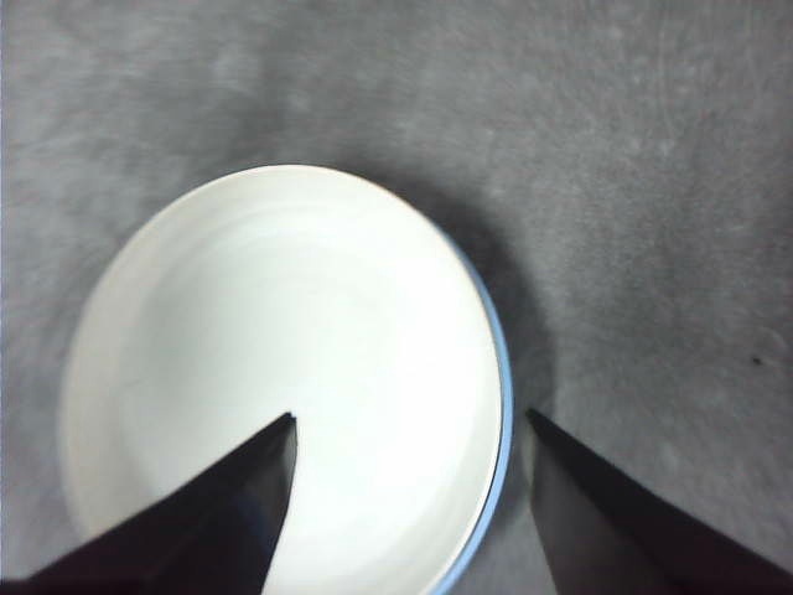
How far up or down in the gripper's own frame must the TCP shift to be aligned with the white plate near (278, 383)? You'd move 0.061 metres down.
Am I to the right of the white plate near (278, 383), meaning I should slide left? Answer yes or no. yes
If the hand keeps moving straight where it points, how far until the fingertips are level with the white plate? About 0.126 metres along the axis.
